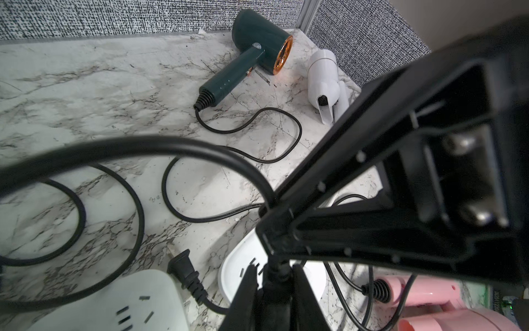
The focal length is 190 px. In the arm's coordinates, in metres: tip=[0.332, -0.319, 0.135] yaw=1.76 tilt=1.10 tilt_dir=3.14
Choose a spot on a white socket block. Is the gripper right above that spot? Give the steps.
White socket block: pixel (237, 266)
Where the gripper would land: (270, 273)
Error right in the picture ≈ 0.002 m
Error up in the picture ≈ 0.015 m
Picture right, in the arm's axes = (cos(yaw), sin(yaw)) = (cos(1.76), sin(1.76)) = (-0.188, 0.982)
Picture up, in the arm's axes = (-sin(yaw), cos(yaw)) = (-0.982, -0.188)
Move = error right · picture right + error up · picture up = 0.002 · (-0.188, 0.982) + 0.015 · (-0.982, -0.188) = (-0.015, -0.001) m
New position = tip + move = (0.332, -0.319) + (-0.015, -0.001) = (0.317, -0.320) m
Distance to move = √((-0.015)² + (-0.001)²) = 0.015 m
Lined up (within 0.02 m)? 0.015 < 0.02, so yes
